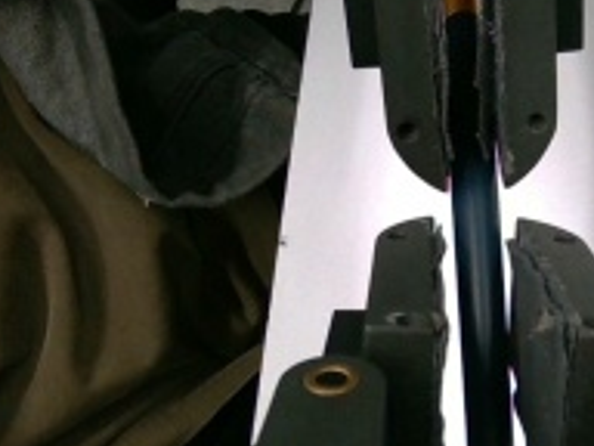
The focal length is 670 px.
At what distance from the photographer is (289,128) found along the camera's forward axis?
0.32 m

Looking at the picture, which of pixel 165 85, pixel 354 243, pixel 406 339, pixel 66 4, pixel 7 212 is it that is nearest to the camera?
pixel 406 339

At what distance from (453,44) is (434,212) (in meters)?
0.12

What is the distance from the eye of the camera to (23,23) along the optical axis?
294mm

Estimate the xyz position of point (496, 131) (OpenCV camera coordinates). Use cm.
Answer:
(3.1, -1.4, 9.9)

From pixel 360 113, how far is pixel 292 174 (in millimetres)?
33

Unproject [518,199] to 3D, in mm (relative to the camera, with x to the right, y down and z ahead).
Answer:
(72, -8, 209)

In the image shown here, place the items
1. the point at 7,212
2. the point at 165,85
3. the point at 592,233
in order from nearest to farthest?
the point at 592,233 < the point at 7,212 < the point at 165,85

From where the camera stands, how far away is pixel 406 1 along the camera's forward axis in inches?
3.42

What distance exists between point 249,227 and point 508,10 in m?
0.28

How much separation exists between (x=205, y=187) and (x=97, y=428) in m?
0.12

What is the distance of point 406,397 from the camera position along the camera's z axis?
0.07 metres

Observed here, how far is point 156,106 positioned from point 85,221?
6.5cm

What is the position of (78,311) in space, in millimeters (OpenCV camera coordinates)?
(-96, 40, 323)

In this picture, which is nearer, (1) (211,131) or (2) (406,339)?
(2) (406,339)

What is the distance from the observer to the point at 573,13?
0.10 meters

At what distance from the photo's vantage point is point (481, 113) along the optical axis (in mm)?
99

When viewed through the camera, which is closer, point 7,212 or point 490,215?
point 490,215

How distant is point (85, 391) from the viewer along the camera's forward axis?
318 millimetres

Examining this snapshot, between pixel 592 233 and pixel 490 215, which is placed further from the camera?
pixel 592 233

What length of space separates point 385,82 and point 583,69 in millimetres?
156

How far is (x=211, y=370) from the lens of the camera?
1.163 ft

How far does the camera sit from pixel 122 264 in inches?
13.17
